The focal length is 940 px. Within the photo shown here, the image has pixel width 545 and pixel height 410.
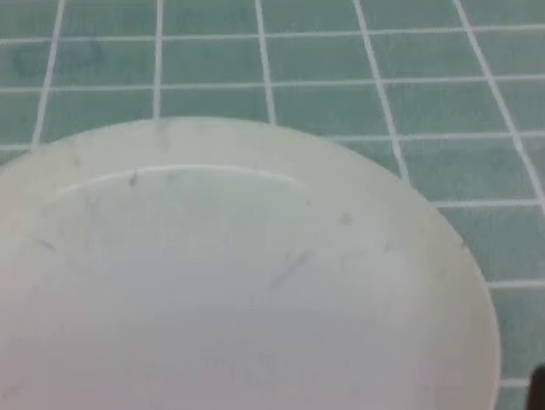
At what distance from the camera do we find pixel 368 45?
45.9 centimetres

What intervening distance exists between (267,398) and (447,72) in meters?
0.208

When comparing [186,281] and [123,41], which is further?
[123,41]

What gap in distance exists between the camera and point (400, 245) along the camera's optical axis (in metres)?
0.342

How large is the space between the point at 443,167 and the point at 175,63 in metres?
0.136

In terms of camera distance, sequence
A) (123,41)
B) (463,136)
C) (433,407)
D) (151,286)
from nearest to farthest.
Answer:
(433,407), (151,286), (463,136), (123,41)

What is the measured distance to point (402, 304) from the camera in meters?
0.327

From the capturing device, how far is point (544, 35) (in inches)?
18.58

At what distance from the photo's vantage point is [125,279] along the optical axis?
33.1 centimetres

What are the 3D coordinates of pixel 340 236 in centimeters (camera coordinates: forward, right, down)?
(35.0, 2.5, 1.1)

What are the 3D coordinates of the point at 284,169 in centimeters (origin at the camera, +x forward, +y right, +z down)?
(36.8, 0.5, -1.4)

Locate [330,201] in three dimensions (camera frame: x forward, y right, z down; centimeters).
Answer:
(35.9, 2.2, -0.1)

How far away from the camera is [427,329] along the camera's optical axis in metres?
0.318

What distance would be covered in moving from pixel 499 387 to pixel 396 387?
0.034m

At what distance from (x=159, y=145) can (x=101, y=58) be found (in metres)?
0.093

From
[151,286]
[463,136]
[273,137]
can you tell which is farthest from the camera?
[463,136]

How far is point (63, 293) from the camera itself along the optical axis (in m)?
0.324

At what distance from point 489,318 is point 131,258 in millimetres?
125

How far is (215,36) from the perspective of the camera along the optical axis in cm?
46.0

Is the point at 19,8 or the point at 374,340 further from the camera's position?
the point at 19,8

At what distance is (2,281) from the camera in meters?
0.326

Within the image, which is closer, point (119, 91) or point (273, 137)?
point (273, 137)

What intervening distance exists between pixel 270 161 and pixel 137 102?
0.081 meters
